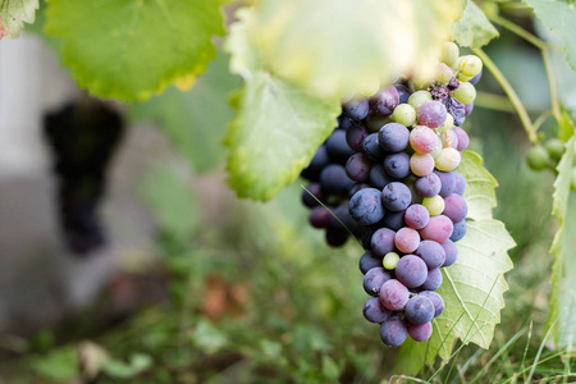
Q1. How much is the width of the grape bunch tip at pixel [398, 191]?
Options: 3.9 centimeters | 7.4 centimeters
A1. 7.4 centimeters

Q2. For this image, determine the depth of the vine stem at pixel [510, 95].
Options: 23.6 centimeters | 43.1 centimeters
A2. 43.1 centimeters

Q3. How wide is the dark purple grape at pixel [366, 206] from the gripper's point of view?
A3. 1.6 centimeters

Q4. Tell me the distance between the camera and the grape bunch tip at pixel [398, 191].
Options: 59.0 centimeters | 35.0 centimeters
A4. 35.0 centimeters

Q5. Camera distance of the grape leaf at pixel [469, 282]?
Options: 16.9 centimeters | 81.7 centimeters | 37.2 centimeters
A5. 37.2 centimeters

